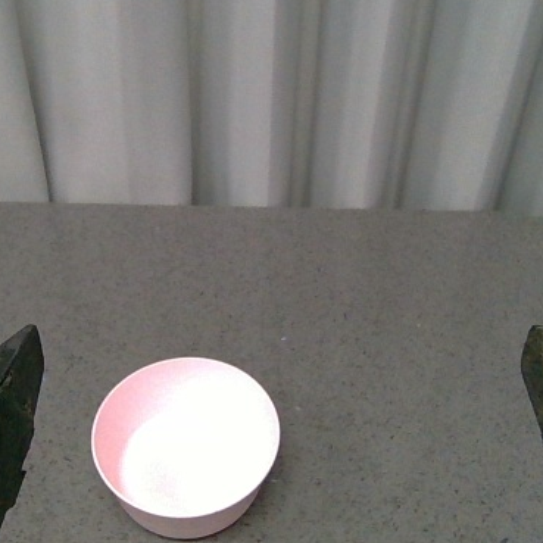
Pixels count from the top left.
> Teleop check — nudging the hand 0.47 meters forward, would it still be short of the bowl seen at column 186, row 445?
nope
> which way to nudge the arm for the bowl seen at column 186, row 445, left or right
left
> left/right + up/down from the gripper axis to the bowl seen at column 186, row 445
0.035 meters to the left, 0.285 meters down
